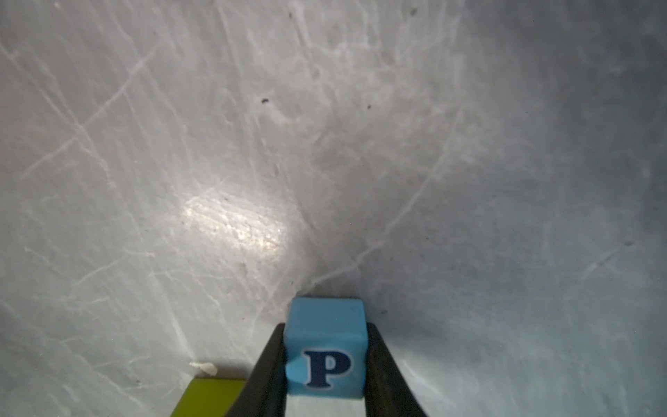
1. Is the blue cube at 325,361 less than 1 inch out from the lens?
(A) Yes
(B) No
B
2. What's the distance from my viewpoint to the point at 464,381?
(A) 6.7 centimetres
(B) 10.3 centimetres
B
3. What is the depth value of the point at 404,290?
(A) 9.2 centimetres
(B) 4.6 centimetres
A
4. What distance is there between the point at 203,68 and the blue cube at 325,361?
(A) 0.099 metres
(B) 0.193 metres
A
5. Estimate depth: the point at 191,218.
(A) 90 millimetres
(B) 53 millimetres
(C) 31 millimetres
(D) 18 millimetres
A
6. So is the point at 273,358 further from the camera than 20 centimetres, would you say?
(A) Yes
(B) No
B
